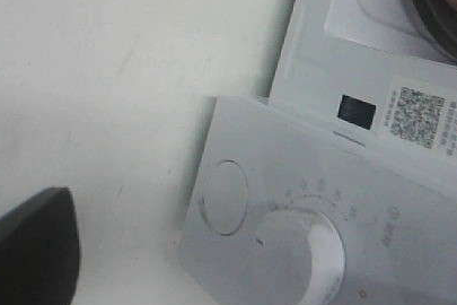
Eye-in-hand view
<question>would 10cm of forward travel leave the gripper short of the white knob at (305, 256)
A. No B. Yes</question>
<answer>A</answer>
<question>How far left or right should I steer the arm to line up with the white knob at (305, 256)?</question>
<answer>12mm to the right</answer>
